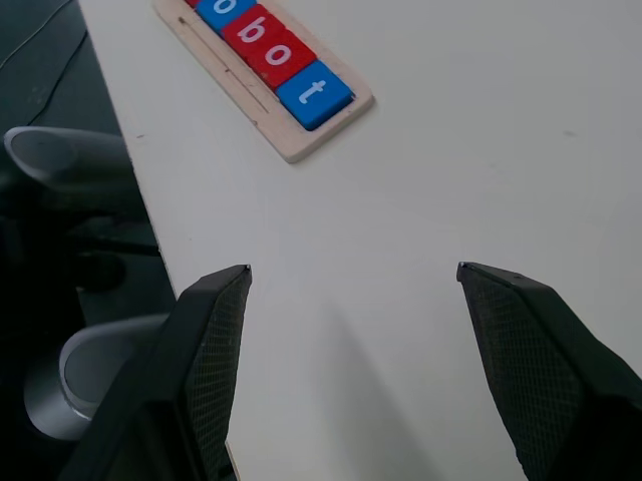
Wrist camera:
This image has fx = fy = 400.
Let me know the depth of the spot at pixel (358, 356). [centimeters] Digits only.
16.4
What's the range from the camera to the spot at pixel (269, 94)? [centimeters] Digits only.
22.8
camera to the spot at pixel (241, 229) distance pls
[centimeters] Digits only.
20.3
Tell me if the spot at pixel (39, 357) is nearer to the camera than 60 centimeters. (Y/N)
Y
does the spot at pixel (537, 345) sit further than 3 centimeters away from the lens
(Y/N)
Y
